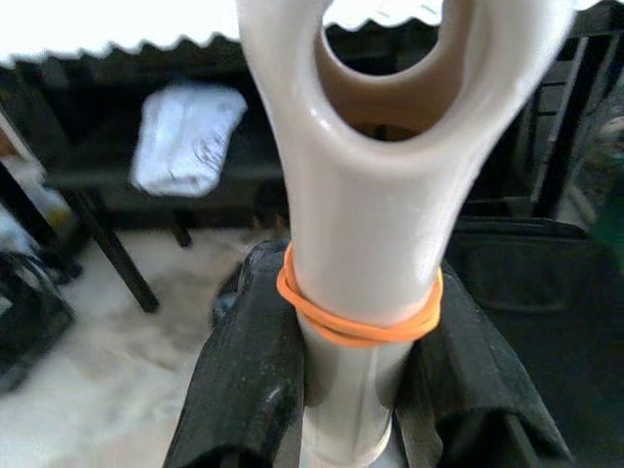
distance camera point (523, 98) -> 5.0cm
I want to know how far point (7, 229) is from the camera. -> 103.4cm
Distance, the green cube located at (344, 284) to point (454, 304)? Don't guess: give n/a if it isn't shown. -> n/a
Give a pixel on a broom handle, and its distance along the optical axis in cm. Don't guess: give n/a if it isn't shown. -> (366, 243), 5.8cm
